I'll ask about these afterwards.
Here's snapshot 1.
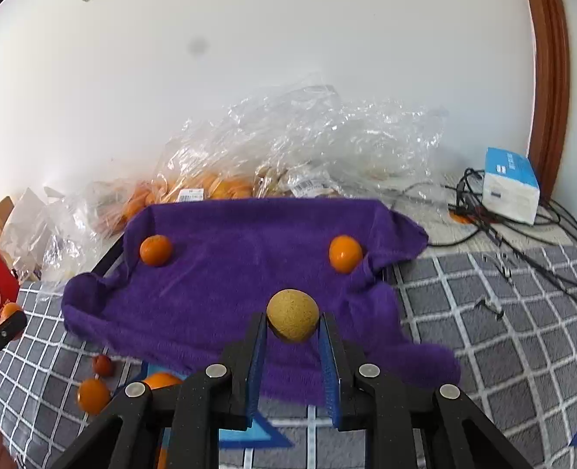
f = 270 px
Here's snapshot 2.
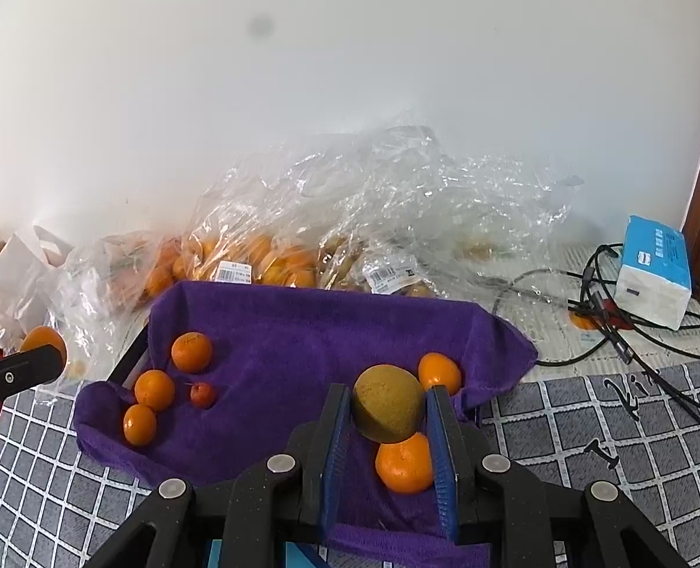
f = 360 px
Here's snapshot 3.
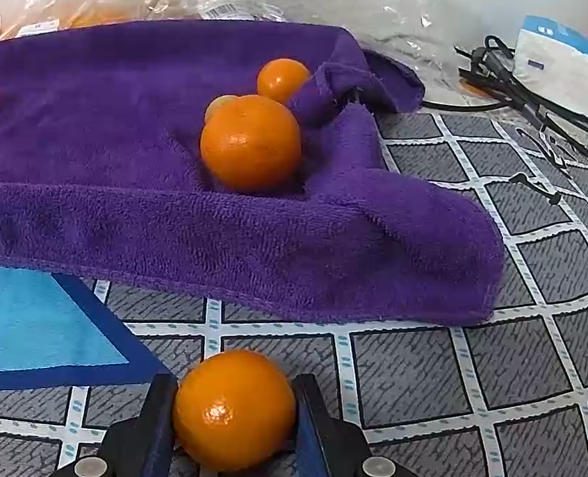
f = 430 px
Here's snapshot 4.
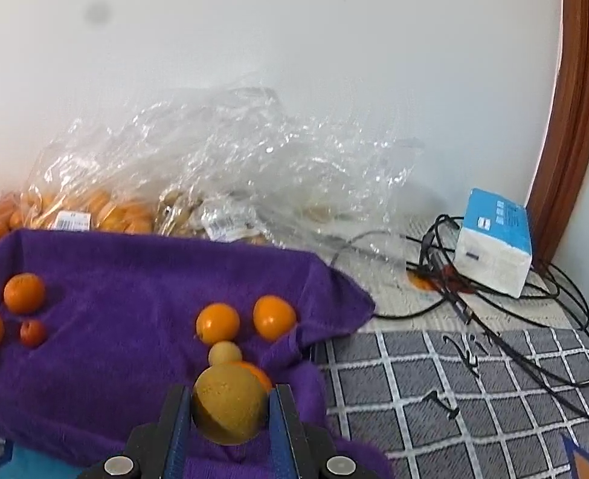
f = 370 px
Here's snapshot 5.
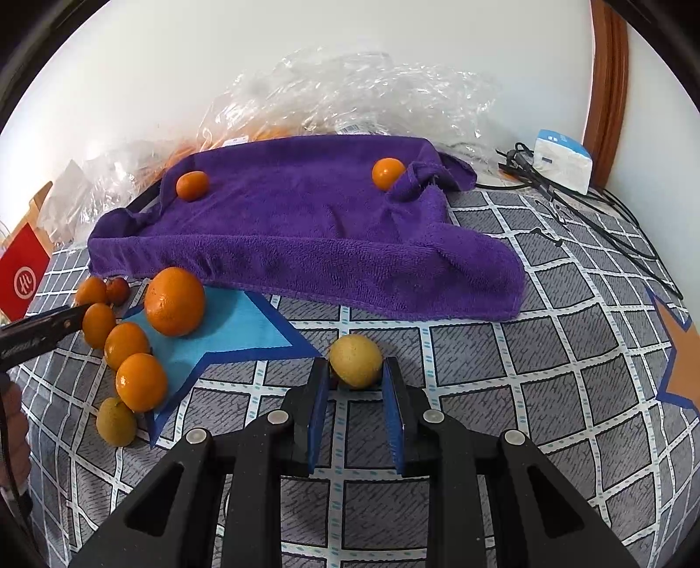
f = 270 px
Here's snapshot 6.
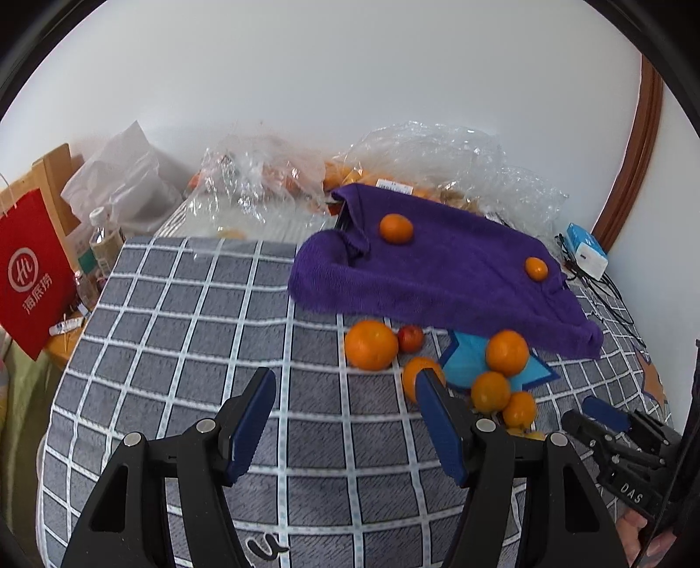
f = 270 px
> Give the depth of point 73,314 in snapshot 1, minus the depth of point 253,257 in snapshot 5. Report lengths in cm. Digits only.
6.3
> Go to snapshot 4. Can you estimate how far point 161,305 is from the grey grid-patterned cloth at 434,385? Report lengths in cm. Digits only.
23.2
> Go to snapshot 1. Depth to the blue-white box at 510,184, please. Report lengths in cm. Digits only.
25.8
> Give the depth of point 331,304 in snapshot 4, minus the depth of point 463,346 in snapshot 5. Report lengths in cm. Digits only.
16.3
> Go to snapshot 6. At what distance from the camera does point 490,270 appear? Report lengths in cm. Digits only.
31.7
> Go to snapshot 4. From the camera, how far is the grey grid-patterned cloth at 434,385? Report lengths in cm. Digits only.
25.3
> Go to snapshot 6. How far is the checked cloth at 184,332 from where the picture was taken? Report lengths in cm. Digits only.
19.4
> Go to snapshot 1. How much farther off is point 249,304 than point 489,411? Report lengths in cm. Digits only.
12.0
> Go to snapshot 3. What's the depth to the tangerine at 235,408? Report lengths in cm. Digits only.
9.3
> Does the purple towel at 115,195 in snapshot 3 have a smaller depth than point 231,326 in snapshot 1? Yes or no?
Yes
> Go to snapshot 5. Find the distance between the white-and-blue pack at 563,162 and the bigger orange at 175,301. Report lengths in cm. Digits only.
43.3
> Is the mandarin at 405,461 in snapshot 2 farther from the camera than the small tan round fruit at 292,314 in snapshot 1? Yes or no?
Yes
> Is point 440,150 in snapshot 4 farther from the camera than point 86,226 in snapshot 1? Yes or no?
Yes
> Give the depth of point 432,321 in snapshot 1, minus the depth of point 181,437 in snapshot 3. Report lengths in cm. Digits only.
9.8
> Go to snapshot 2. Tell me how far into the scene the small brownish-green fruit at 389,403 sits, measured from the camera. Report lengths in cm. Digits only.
11.0
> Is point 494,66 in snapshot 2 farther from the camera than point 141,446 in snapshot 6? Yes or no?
Yes
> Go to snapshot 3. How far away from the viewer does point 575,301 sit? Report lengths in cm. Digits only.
15.1
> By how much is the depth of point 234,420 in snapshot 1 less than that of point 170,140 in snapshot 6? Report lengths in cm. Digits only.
33.1
